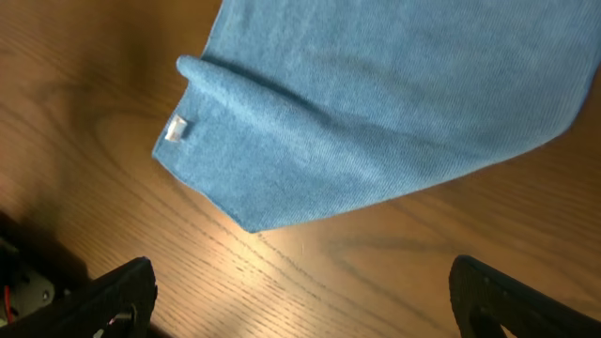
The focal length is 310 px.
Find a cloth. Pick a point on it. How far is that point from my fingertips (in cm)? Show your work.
Where the fingertips would meet: pixel (297, 279), depth ≈ 9.5 cm
Cloth: pixel (358, 99), depth ≈ 24.8 cm
Forward = object depth − fingertip depth = 24.8 − 9.5 = 15.3 cm
Right of the fingertips ≈ 4.9 cm
Down from the fingertips ≈ -9.1 cm
Total distance = √(forward² + right² + down²) = √(15.3² + 4.9² + (-9.1)²) = 18.5 cm
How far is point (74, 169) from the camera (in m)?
0.347
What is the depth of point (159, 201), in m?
0.311
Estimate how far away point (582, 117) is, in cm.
20.9
